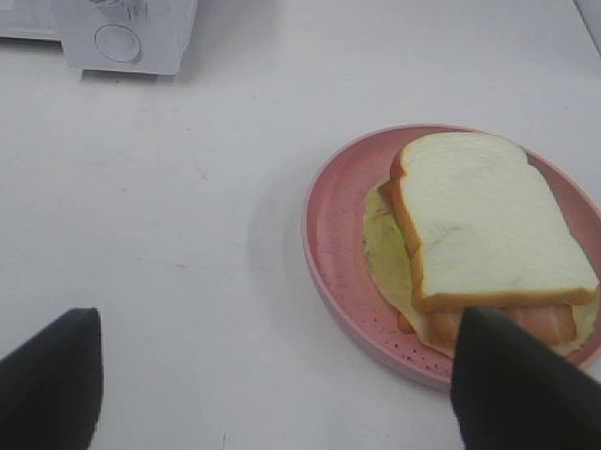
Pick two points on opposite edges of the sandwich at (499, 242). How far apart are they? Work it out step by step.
True size ≈ 12.7 cm
Opposite edges: (388, 302), (559, 210)
Size in the image = √((559 - 388)² + (302 - 210)²) = 194 px
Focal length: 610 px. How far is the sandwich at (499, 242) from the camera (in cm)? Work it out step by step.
Distance = focal length · true size / size in the image = 610 · 12.7 / 194 = 39.9 cm
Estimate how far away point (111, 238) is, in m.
0.428
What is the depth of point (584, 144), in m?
0.511
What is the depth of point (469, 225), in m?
0.388
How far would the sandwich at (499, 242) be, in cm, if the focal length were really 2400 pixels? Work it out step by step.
Distance = focal length · true size / size in the image = 2400 · 12.7 / 194 = 157.1 cm
